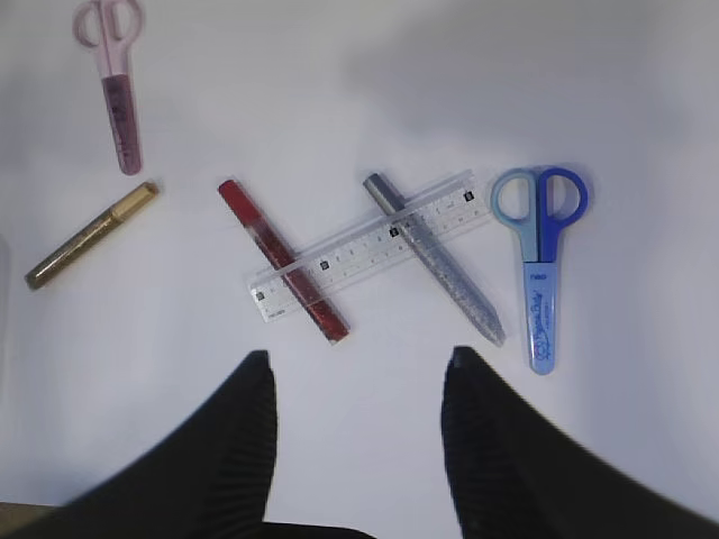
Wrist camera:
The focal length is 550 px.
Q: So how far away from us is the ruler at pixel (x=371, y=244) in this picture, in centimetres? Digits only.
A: 34.3
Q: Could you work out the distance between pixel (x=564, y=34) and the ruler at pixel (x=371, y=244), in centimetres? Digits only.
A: 16.5
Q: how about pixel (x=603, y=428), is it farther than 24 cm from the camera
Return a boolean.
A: True
